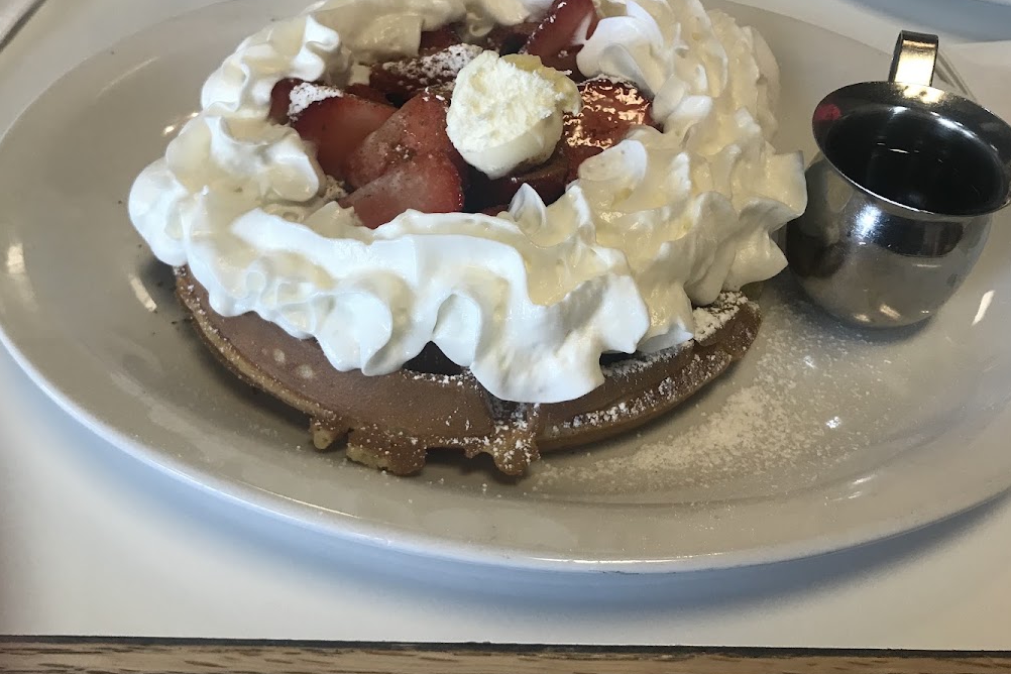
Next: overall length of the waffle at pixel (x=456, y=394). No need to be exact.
About 15 centimeters
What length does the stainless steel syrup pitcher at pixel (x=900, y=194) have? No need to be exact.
About 9 centimeters
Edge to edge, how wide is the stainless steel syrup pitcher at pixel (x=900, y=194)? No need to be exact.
About 6 centimeters
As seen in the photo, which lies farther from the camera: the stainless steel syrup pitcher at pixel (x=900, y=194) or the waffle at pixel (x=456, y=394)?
The stainless steel syrup pitcher
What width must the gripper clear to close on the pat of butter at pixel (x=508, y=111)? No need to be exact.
About 4 centimeters
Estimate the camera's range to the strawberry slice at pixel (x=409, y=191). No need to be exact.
About 37 centimeters
